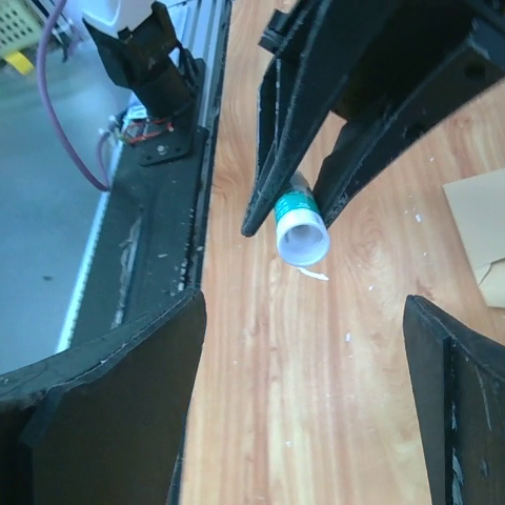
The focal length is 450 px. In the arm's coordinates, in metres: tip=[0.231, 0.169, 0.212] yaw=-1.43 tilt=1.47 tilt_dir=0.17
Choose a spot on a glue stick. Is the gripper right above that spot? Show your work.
Glue stick: at (301, 231)
Going straight down, the gripper lands at: (384, 435)
Offset right in the image ≈ -0.001 m
Offset up in the image ≈ 0.029 m
Image right, in the arm's axes = (cos(yaw), sin(yaw)) = (cos(-1.43), sin(-1.43)) = (0.140, -0.990)
Image up, in the arm's axes = (-sin(yaw), cos(yaw)) = (0.990, 0.140)
Move = offset right · image right + offset up · image up = -0.001 · (0.140, -0.990) + 0.029 · (0.990, 0.140) = (0.029, 0.005) m
Target = tip + move = (0.231, 0.169) + (0.029, 0.005) = (0.260, 0.174) m
Length of the move = √(0.029² + 0.005²) = 0.029 m
Lined up (within 0.02 m)? 0.029 ≥ 0.02, so no
